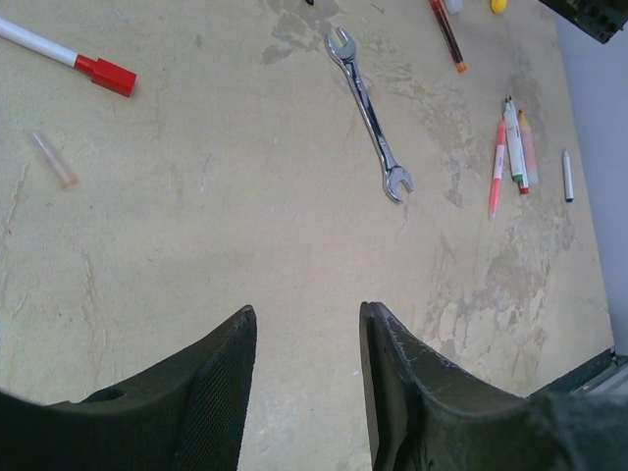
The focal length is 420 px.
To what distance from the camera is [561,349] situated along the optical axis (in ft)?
1.803

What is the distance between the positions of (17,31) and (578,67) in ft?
2.650

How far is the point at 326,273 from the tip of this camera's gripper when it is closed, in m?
0.205

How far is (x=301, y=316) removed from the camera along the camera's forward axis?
33.5cm

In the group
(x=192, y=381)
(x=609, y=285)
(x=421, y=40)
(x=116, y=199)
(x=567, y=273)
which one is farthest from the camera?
(x=609, y=285)

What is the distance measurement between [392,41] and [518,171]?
236 mm

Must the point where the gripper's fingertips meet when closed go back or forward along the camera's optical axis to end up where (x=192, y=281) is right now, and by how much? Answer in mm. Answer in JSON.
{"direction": "forward", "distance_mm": 143}

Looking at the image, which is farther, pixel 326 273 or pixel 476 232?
pixel 476 232

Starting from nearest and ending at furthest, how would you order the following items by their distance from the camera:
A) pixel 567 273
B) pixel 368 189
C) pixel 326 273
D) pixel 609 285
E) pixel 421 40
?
pixel 326 273 < pixel 368 189 < pixel 421 40 < pixel 567 273 < pixel 609 285

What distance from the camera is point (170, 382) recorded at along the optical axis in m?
0.079

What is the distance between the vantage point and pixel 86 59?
265 mm

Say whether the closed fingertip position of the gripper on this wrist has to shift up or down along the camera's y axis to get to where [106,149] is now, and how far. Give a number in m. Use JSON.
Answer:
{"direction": "up", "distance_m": 0.080}

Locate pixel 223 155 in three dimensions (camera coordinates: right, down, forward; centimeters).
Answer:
(-6.7, -5.9, 31.7)

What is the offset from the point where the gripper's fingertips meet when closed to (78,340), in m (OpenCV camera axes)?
(-0.137, 0.036, 0.102)

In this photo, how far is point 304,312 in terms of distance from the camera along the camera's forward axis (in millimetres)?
337

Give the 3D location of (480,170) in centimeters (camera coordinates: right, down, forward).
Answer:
(20.1, -7.9, 49.8)

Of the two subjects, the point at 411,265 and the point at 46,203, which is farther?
the point at 411,265

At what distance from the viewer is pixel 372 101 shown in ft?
1.351

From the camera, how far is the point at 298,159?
0.354m

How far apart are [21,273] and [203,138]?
141 mm

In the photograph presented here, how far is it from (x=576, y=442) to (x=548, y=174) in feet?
2.158

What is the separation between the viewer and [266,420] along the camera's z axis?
0.306m

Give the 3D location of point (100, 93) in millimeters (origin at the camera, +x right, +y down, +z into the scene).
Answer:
(-136, -91, 276)

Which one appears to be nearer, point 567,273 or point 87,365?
point 87,365

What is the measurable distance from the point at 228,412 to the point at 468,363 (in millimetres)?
400

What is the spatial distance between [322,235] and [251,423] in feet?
0.506

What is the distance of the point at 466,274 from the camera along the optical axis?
45.6 cm
